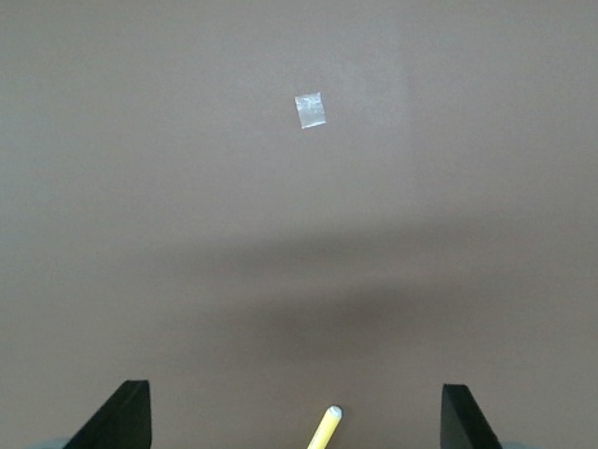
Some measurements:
The surface at 463,265 and the surface at 145,85 are 35 cm apart.
The range from the camera to the surface at 23,351 is 52 cm.
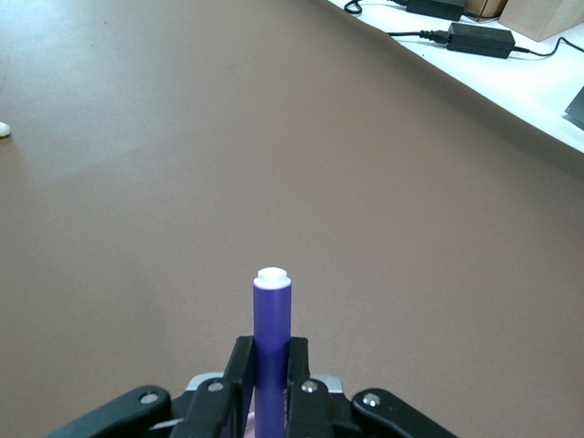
The surface at 418,391 and the surface at 180,72 are 49 cm apart.
The range from the camera to the surface at 204,360 is 29 cm.
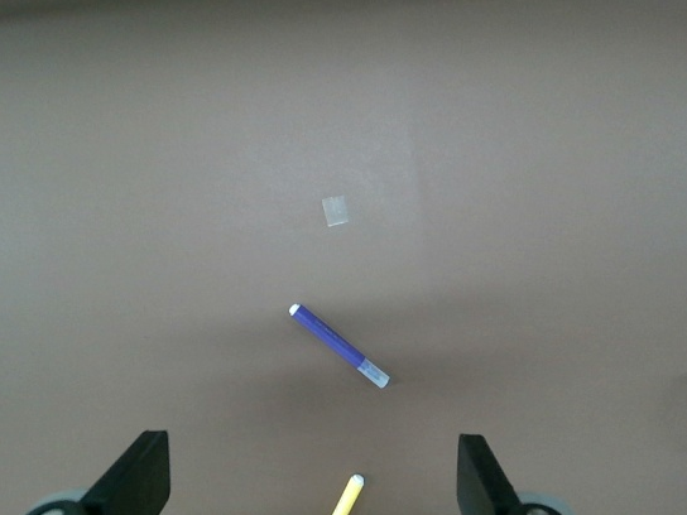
The surface at 187,78 and the surface at 394,236 are 28 cm apart.
The range from the camera to the surface at 552,289 is 53 cm.
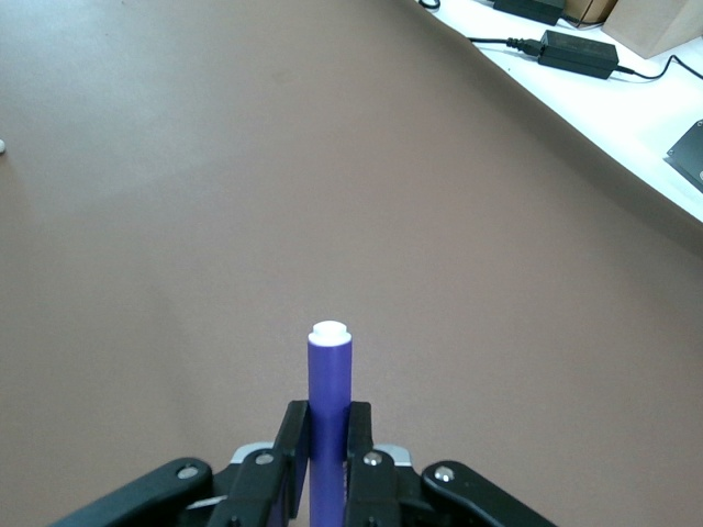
The surface at 394,359 and the surface at 274,455 are 23 cm apart.
The range from the camera to the surface at 237,501 is 9 cm.
